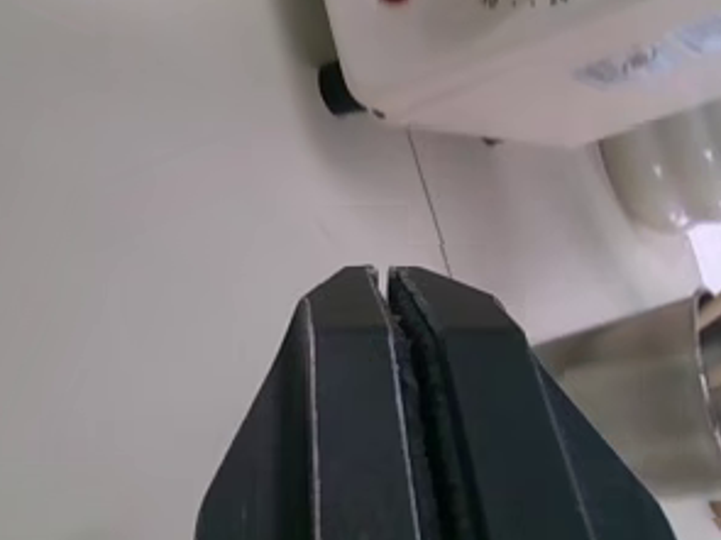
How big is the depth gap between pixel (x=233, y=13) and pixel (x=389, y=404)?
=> About 218 mm.
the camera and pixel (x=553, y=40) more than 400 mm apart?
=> no
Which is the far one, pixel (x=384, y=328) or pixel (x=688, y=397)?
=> I think pixel (x=688, y=397).
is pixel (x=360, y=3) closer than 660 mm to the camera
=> yes
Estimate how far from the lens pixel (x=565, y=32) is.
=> Maybe 264 mm.
